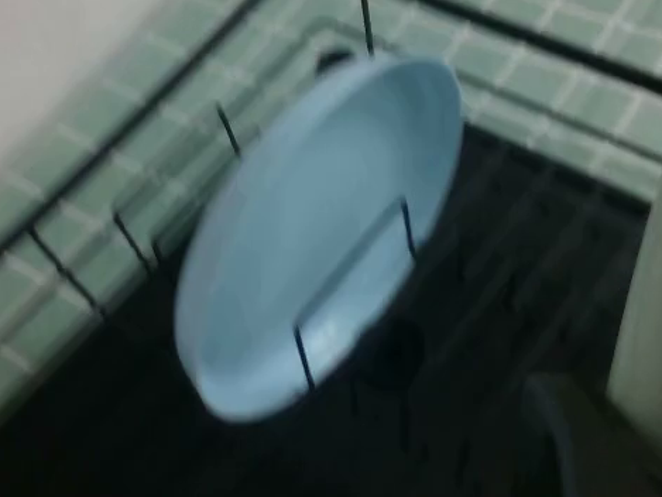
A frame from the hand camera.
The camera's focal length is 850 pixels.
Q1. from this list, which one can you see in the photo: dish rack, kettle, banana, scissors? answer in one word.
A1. rack

Q2. If you measured straight from the light blue plate near column 314, row 239 to the spot at column 583, row 64 with a ruler, what would you get? Tell me briefly.
A2. Just about 14.9 cm.

Q3. Distance of the spot at column 590, row 12 from the lens? Tell me briefly.
A3. Roughly 53.8 cm from the viewpoint.

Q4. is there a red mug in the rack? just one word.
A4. no

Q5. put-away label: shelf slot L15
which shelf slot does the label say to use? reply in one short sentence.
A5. the label says to use shelf slot L15.

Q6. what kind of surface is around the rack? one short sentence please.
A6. it's a surface of pale green tiles with lighter grout lines.

